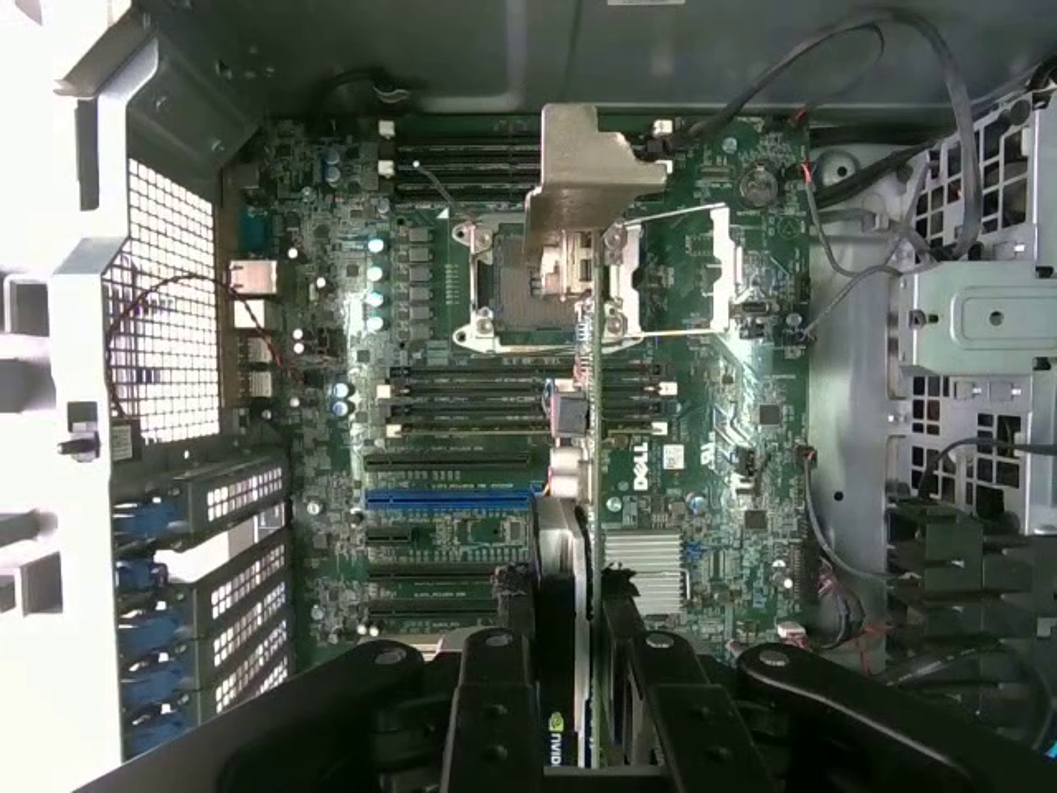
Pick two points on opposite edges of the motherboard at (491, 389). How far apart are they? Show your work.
Actual size ≈ 29.7 cm
Opposite edges: (249, 393), (807, 385)
Size in the image = √((807 − 249)² + (393 − 385)²) = 558 px
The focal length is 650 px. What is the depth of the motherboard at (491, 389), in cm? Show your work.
Depth = focal length × actual size ÷ size in the image = 650 × 29.7 ÷ 558 = 34.6 cm
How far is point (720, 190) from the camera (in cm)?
34.8
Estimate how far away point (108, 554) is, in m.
0.21
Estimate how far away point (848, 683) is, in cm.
9.4
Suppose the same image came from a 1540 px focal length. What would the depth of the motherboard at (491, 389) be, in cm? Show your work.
Depth = focal length × actual size ÷ size in the image = 1540 × 29.7 ÷ 558 = 82.0 cm
